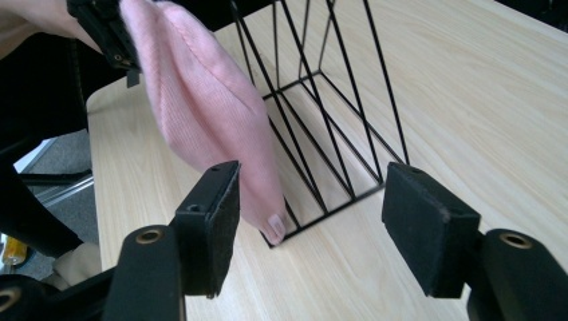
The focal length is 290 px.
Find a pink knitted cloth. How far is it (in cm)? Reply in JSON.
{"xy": [205, 100], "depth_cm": 18.0}
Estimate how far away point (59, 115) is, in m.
1.125
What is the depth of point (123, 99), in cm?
45.9
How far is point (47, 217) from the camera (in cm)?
51.6
